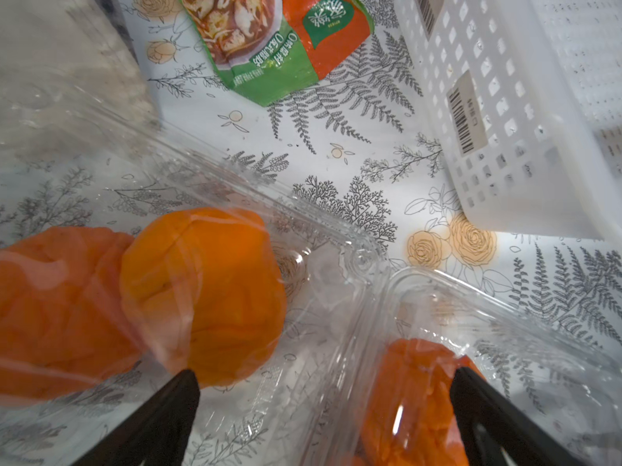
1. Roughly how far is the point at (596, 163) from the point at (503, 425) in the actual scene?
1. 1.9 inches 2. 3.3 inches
2. 3.3 inches
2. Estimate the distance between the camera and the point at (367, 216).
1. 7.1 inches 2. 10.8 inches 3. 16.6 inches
1. 7.1 inches
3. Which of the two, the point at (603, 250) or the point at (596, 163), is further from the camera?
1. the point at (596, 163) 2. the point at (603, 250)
2. the point at (603, 250)
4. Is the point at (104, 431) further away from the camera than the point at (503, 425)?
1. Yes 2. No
1. Yes
